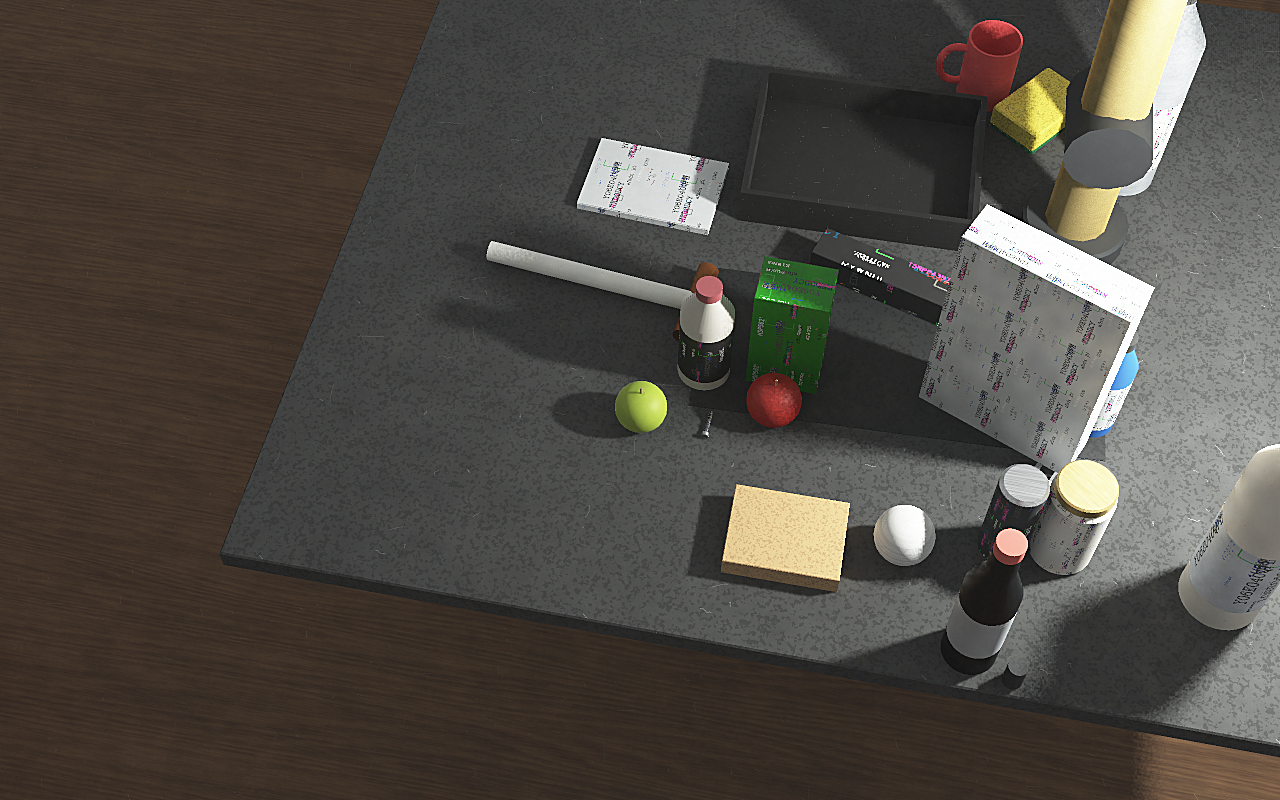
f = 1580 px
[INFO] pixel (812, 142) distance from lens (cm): 210
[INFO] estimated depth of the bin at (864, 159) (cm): 209
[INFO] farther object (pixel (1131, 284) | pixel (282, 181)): pixel (282, 181)
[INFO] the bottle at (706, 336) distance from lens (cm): 179
